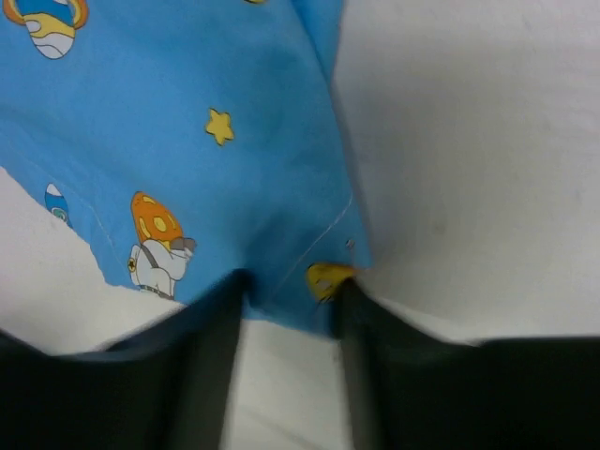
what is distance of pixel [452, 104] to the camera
10 cm

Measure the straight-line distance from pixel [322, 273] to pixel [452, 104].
7 cm

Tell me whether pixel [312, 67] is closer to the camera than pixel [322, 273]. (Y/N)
Y

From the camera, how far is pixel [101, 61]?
14 cm

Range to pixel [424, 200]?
12 cm

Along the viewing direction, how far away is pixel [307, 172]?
12 cm

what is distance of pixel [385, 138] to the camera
11 cm

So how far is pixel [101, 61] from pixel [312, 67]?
9 cm

